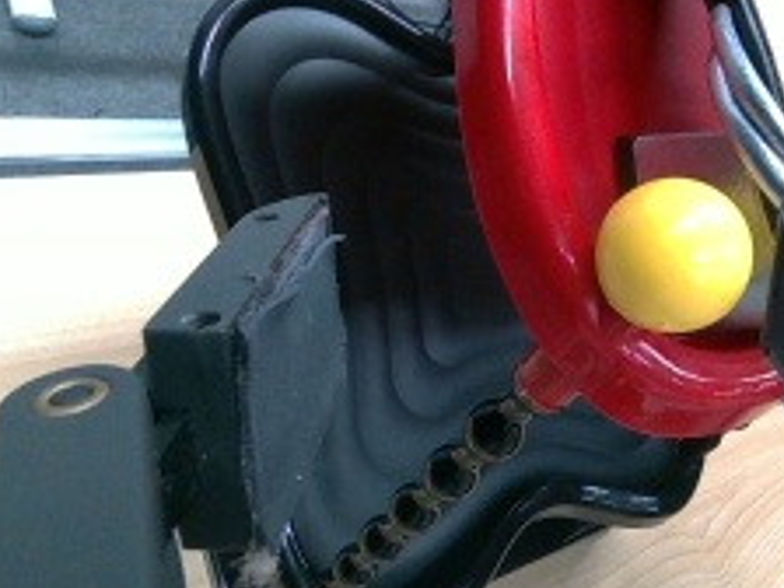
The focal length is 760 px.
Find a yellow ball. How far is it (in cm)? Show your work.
Location: (673, 250)
Edges: (596, 255), (750, 255)
Size in the image = 750 − 596 = 154 px
Actual size ≈ 3.0 cm
Depth = focal length × actual size ÷ size in the image = 760 × 3.0 ÷ 154 = 14.8 cm
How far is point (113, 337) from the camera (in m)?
0.439
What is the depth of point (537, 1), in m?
0.178
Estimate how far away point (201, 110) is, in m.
0.318
